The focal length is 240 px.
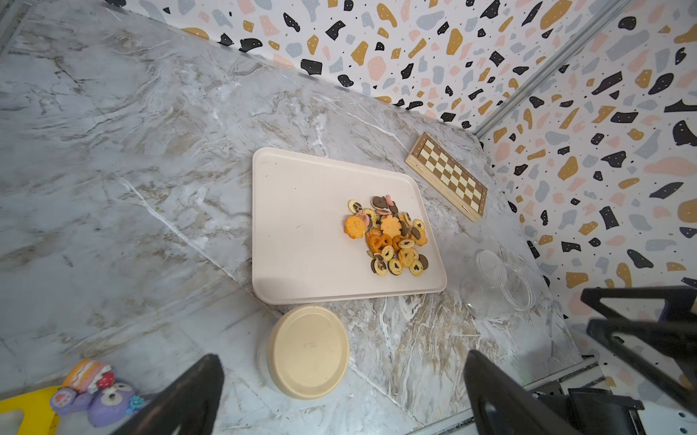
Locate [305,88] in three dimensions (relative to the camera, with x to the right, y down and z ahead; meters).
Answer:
(-0.091, -0.306, 0.576)

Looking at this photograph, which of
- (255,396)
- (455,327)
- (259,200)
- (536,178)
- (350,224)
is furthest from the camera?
(536,178)

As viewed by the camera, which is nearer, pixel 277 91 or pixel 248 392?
pixel 248 392

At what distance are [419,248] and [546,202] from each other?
1.691ft

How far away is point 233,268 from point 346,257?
0.180 m

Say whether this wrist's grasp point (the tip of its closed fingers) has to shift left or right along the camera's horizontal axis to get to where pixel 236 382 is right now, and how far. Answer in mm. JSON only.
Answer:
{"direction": "left", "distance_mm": 130}

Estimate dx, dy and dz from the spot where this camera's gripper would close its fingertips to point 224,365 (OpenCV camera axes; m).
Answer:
(-0.145, 0.107, 0.200)

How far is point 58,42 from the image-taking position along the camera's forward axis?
37.1 centimetres

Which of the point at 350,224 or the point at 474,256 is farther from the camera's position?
the point at 474,256

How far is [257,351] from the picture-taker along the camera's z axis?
0.316 meters

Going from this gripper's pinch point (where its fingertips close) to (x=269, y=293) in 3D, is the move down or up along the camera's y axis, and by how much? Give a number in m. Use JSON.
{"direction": "down", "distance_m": 0.038}

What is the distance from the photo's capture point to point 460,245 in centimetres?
57.9

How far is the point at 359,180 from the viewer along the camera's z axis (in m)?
0.519

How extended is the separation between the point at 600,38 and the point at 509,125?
0.859 ft

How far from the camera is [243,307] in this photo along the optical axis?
1.079 ft

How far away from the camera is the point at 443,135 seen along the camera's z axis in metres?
0.776

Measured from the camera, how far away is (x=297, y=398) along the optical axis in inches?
8.68

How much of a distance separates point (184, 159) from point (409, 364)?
47.1 cm

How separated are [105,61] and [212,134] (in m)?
0.188

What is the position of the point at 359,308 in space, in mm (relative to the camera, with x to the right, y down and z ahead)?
(24, 127, 401)

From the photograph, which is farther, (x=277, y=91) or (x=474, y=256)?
(x=474, y=256)

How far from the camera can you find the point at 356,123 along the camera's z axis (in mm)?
603

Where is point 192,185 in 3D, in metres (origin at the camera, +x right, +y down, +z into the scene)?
(-0.229, -0.058, 0.367)

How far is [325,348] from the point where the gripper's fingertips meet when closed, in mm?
164

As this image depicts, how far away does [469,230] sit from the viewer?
618 mm

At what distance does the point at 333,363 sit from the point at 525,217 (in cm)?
81.6

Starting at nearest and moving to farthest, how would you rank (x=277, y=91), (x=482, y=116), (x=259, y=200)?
(x=259, y=200) < (x=277, y=91) < (x=482, y=116)
